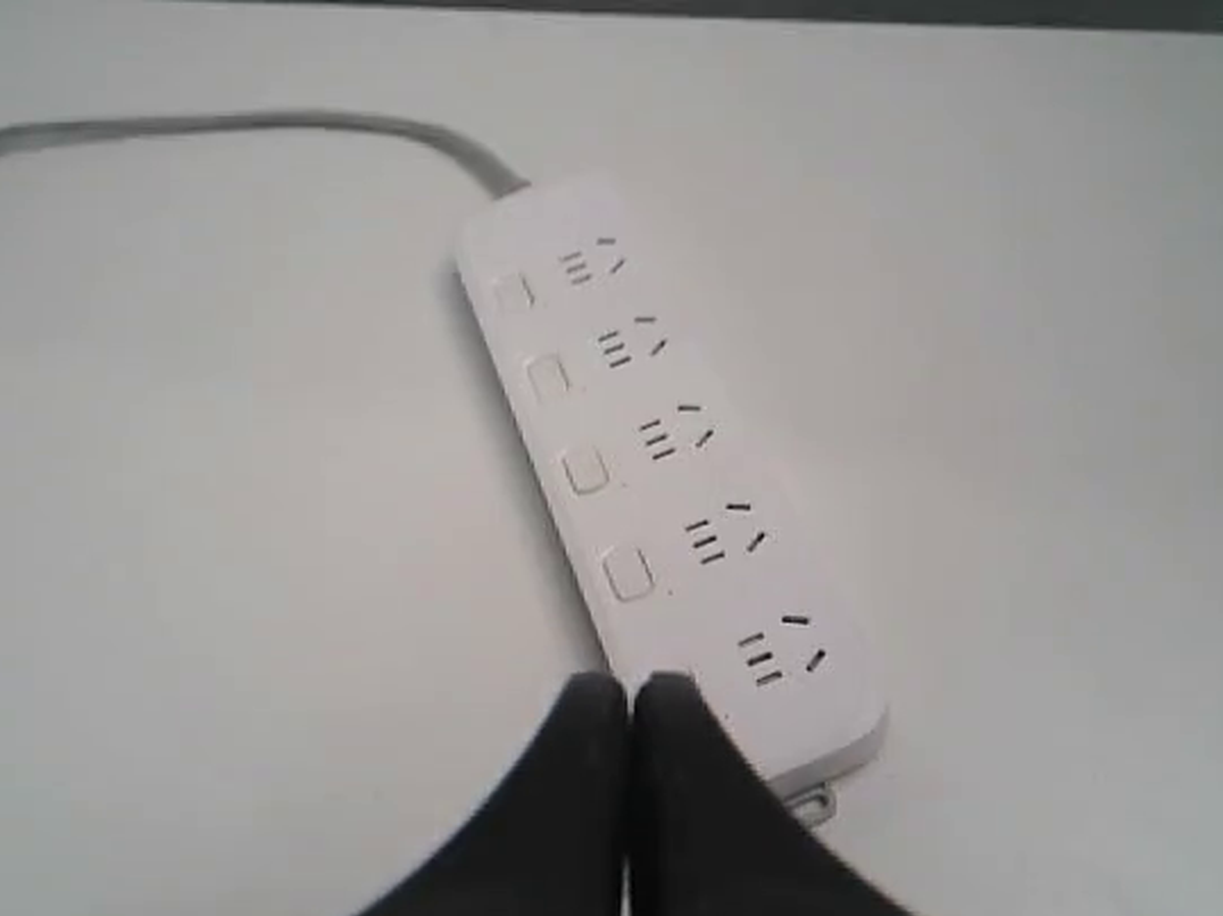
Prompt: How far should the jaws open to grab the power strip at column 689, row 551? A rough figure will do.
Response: 7 cm

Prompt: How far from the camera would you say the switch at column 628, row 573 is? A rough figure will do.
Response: 34 cm

